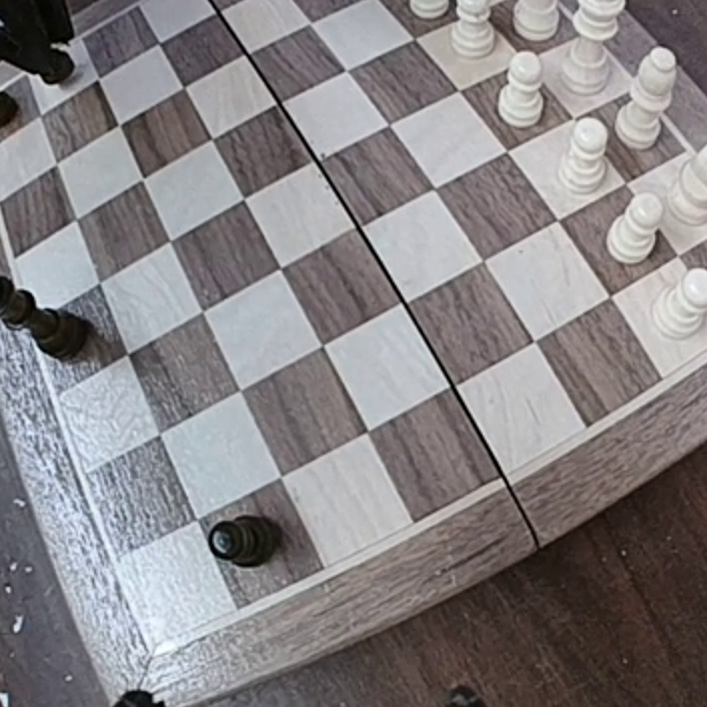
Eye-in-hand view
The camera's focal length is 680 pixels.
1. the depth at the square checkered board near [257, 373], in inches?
8.4 in
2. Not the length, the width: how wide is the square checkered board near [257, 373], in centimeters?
11.8 cm
